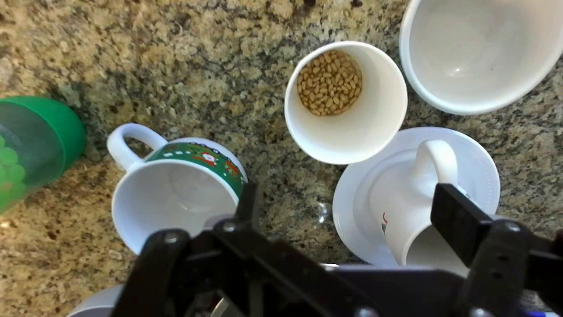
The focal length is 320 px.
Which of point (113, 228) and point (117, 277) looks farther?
point (117, 277)

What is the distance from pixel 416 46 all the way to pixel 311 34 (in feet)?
0.322

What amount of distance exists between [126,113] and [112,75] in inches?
1.60

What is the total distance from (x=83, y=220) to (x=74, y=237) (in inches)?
1.20

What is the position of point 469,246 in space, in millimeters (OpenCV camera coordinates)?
(75, 35, 130)

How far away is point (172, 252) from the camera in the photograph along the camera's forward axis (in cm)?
9.9

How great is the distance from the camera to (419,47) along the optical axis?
0.298 m

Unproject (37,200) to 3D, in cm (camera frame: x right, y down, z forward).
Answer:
(-29.6, 4.9, 38.8)

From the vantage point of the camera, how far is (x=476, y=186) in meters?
0.365

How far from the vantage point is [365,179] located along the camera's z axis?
36.1cm

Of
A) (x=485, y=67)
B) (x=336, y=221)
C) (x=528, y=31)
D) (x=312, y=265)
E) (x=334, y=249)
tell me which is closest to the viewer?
(x=312, y=265)

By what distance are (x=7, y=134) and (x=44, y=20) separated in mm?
125

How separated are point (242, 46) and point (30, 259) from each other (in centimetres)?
39.3

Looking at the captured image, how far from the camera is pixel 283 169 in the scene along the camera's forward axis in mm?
365

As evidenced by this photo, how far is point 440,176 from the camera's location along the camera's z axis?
0.902 ft

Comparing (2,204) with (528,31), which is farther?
(528,31)

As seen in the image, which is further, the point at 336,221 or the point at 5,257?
the point at 5,257

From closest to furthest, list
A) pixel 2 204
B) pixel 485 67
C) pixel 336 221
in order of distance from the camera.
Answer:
pixel 2 204, pixel 485 67, pixel 336 221

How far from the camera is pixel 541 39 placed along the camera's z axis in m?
0.267

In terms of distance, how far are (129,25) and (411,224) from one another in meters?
0.318

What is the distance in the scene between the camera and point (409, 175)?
1.102 feet

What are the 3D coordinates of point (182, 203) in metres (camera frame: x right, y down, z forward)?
(-0.112, 0.049, 0.356)

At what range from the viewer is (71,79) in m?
0.329
